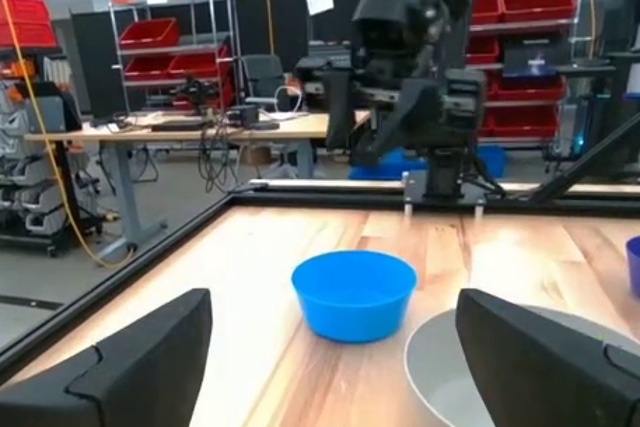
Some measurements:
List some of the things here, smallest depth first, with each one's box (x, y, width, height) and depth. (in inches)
1. blue bowl: [291, 251, 126, 92], 19.0 in
2. red plastic bin: [492, 76, 74, 26], 143.9 in
3. red plastic bin: [490, 106, 69, 33], 145.1 in
4. red plastic bin: [168, 46, 63, 32], 181.8 in
5. red plastic bin: [119, 18, 60, 31], 185.4 in
6. red plastic bin: [125, 55, 49, 26], 190.9 in

